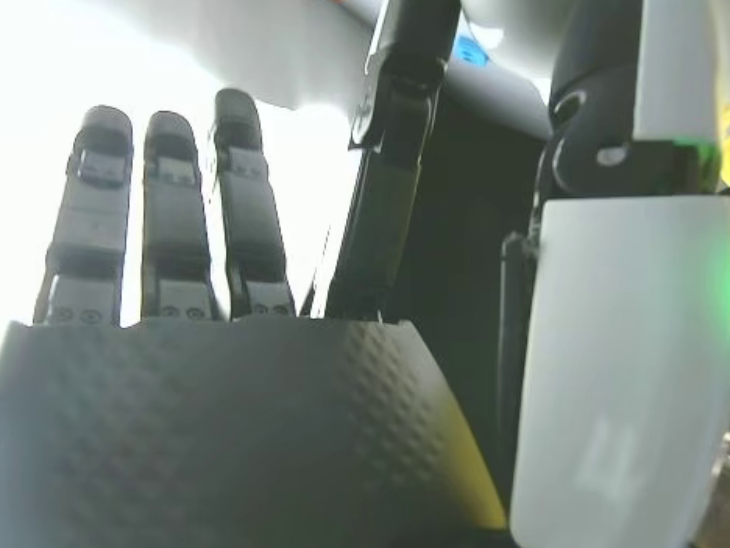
- At what distance from the camera does the point at 297,64 appear?
- 414mm
- Say the depth of the point at 509,177.
- 699mm
- How far is the point at 485,191 from where the picture was taken?
- 696mm
- What's the range from the camera to the point at 498,169?
- 699mm
